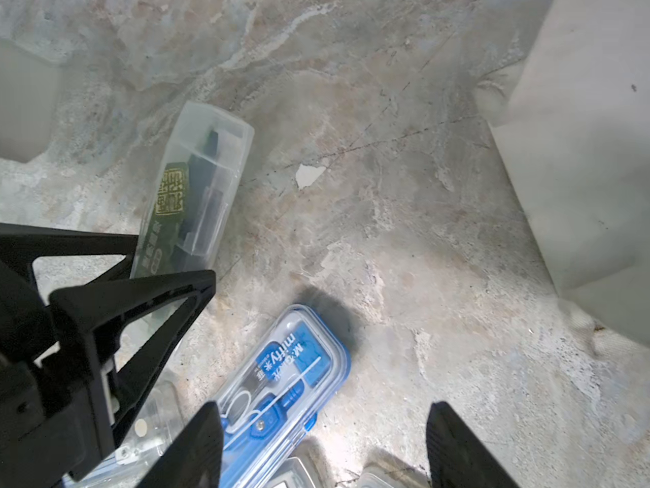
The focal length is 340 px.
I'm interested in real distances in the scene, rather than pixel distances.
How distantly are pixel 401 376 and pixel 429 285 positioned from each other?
0.165 ft

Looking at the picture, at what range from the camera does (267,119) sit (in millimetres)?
233

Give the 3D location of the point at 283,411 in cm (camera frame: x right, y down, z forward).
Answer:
(-2.3, 8.7, 19.5)

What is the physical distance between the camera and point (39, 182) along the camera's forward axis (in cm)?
28.9

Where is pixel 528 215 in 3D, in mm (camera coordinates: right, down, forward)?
(106, -14, 181)

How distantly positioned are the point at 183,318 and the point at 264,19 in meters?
0.201

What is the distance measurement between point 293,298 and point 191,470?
5.59 inches

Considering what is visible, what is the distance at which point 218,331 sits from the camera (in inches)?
9.02

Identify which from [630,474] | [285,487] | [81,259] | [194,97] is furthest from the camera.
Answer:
[81,259]

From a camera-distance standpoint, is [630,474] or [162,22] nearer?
[630,474]

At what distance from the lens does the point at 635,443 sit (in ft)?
0.552

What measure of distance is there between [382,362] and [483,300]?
2.52 inches

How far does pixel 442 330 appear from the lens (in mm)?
193

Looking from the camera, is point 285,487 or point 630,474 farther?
point 285,487

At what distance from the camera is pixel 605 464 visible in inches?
6.72

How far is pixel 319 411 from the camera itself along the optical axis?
20.8 cm

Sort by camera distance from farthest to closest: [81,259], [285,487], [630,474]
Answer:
1. [81,259]
2. [285,487]
3. [630,474]

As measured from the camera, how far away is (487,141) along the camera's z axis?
0.194 m

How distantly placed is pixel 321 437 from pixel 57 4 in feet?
1.363

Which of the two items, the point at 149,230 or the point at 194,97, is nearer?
the point at 149,230

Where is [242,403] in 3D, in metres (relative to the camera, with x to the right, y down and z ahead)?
(-0.049, 0.087, 0.205)

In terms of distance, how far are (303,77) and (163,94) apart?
0.117 meters

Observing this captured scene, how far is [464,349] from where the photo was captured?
190 millimetres
